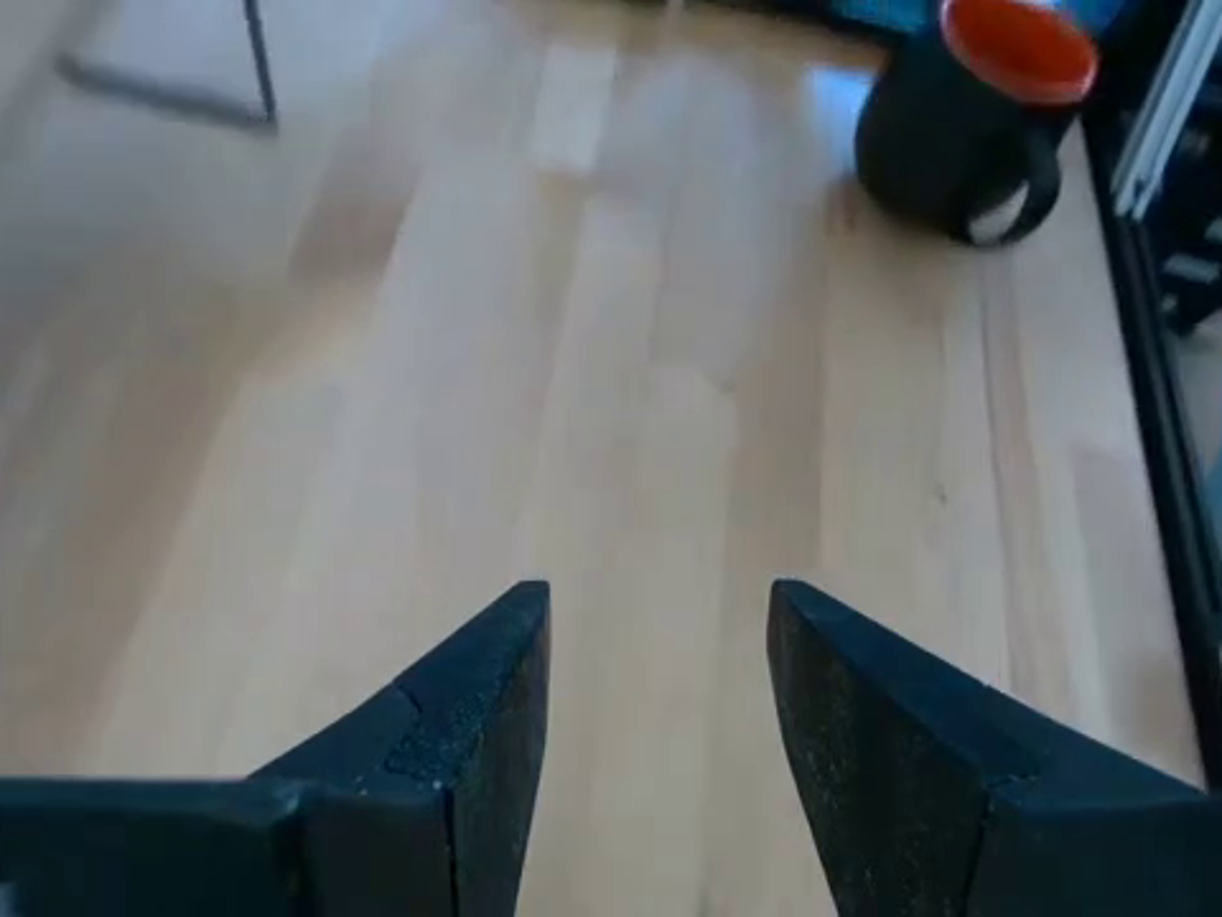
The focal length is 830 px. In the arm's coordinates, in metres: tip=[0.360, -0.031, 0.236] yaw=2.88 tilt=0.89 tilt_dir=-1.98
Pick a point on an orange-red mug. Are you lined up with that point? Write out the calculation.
Orange-red mug: at (978, 115)
Going straight down, the gripper lands at: (494, 831)
Offset right in the picture ≈ 0.221 m
Offset up in the picture ≈ 0.328 m
Picture right, in the arm's axes = (cos(yaw), sin(yaw)) = (cos(2.88), sin(2.88)) = (-0.966, 0.259)
Picture up, in the arm's axes = (-sin(yaw), cos(yaw)) = (-0.259, -0.966)
Move = offset right * picture right + offset up * picture up = 0.221 * (-0.966, 0.259) + 0.328 * (-0.259, -0.966) = (-0.298, -0.260) m
New position = tip + move = (0.360, -0.031) + (-0.298, -0.260) = (0.062, -0.291) m
Length of the move = sqrt((-0.298)^2 + (-0.260)^2) = 0.395 m
Lined up (within 0.02 m)? 0.395 >= 0.02, so no
